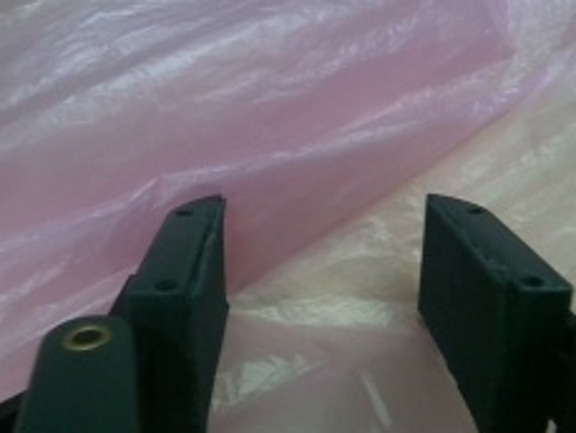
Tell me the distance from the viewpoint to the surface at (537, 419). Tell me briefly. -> The camera is 3.0 inches from the surface at (537, 419).
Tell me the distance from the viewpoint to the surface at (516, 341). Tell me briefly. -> The camera is 2.8 inches from the surface at (516, 341).
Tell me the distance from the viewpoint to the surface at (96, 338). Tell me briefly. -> The camera is 2.7 inches from the surface at (96, 338).
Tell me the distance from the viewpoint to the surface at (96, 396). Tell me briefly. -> The camera is 2.3 inches from the surface at (96, 396).
